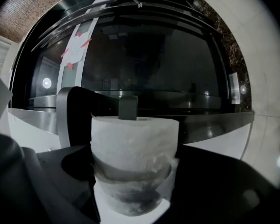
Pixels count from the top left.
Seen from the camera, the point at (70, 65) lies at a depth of 32.8 centimeters.
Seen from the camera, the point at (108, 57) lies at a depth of 34.3 centimeters.
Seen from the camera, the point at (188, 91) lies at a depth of 36.9 centimeters.
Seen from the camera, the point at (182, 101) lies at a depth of 36.9 centimeters.
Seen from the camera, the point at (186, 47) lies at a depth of 34.9 centimeters.
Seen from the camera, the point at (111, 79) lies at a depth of 35.5 centimeters.
